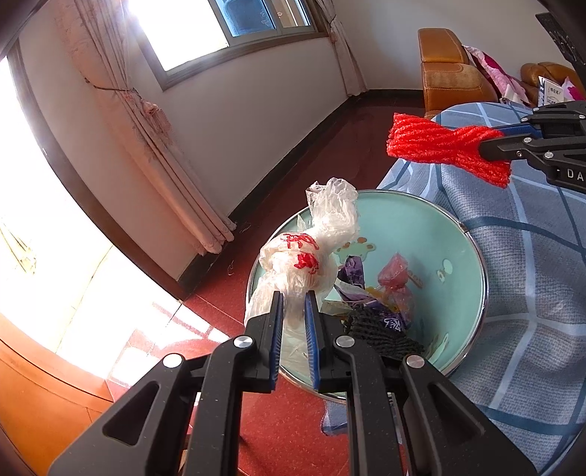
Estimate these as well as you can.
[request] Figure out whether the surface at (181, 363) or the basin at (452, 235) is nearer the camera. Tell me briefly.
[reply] Going with the surface at (181, 363).
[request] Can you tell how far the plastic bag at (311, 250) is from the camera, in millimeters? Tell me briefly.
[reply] It's roughly 128 mm from the lens.
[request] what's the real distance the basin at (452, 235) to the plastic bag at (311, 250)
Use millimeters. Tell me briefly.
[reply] roughly 161 mm
